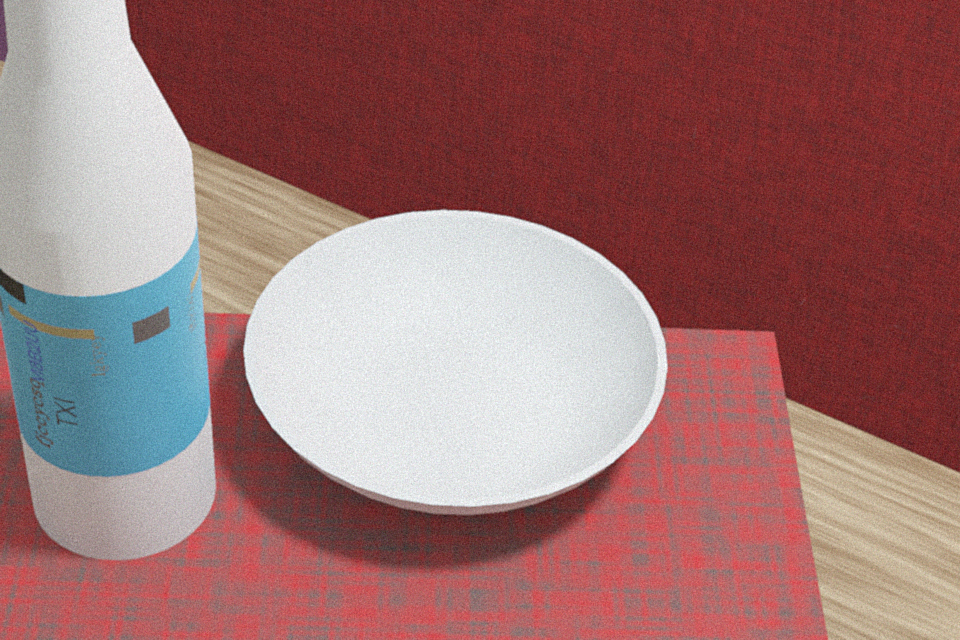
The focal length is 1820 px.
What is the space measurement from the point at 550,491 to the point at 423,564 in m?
0.05

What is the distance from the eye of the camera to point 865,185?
102.0 cm

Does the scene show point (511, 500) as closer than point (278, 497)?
Yes

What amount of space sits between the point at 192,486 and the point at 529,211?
61.4 centimetres

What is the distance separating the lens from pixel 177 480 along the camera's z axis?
0.57m

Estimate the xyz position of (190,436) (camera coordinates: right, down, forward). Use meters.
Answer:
(-0.090, 0.036, 0.566)

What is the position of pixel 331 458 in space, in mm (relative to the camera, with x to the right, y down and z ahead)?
(-49, 46, 603)

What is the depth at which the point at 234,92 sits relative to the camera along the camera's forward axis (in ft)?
4.11

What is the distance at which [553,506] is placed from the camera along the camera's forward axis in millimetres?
610

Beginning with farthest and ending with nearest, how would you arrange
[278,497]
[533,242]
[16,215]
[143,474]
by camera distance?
1. [533,242]
2. [278,497]
3. [143,474]
4. [16,215]

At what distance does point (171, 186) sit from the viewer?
1.645ft

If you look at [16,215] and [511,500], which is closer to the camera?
[16,215]

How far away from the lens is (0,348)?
652 millimetres

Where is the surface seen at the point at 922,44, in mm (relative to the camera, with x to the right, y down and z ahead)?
(231, -144, 948)

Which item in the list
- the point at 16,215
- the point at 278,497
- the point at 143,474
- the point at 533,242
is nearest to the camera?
the point at 16,215

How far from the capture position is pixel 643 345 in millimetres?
629

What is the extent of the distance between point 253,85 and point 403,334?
2.011 feet

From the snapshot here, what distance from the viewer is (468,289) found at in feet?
2.19

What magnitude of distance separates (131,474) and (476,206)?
0.66 meters

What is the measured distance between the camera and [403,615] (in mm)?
574

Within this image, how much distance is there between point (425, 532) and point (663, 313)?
0.58 meters

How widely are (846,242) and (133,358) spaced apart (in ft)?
2.01
